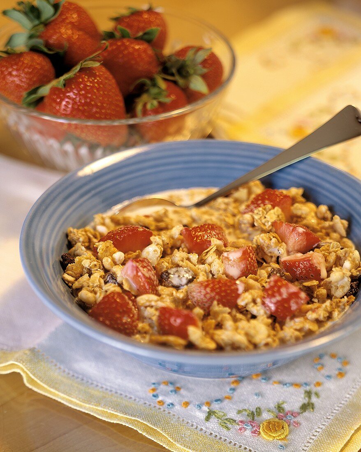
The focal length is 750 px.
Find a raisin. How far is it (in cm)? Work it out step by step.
Location: (177, 277)
Opposite edges: (160, 279), (194, 275)
Span in pixels = √((194 − 160)² + (279 − 275)²) = 34 px
Actual span ≈ 1.4 cm
Depth = focal length × actual span ÷ span in pixels = 750 × 1.4 ÷ 34 = 30.9 cm
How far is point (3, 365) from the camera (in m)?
0.311
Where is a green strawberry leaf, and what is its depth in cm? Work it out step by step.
Location: (19, 18)
Opposite edges: (4, 9), (32, 26)
Span in pixels = √((32 − 4)² + (26 − 9)²) = 33 px
Actual span ≈ 1.7 cm
Depth = focal length × actual span ÷ span in pixels = 750 × 1.7 ÷ 33 = 38.6 cm
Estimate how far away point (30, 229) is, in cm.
31.0
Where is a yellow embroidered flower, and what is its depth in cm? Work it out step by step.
Location: (274, 429)
Opposite edges: (260, 429), (288, 429)
Span in pixels = 288 − 260 = 28 px
Actual span ≈ 1.1 cm
Depth = focal length × actual span ÷ span in pixels = 750 × 1.1 ÷ 28 = 29.5 cm
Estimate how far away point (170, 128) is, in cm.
39.7
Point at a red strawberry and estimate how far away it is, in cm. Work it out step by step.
Location: (84, 102)
Opposite edges: (40, 86), (126, 126)
Span in pixels = √((126 − 40)² + (126 − 86)²) = 95 px
Actual span ≈ 4.7 cm
Depth = focal length × actual span ÷ span in pixels = 750 × 4.7 ÷ 95 = 37.1 cm
